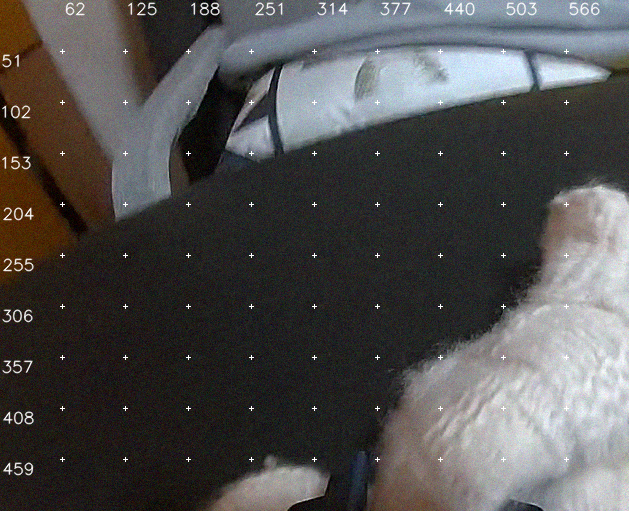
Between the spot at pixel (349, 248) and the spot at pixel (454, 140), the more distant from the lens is the spot at pixel (454, 140).
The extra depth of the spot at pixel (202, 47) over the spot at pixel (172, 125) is 0.21 metres.
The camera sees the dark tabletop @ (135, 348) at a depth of 0.24 metres.
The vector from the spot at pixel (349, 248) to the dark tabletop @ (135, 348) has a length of 0.12 metres.
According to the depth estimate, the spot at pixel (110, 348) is 0.25 metres from the camera.
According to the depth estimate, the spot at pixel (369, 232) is 0.24 metres from the camera.
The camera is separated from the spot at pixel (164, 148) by 0.54 metres.
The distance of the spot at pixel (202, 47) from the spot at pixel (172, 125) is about 0.29 metres.
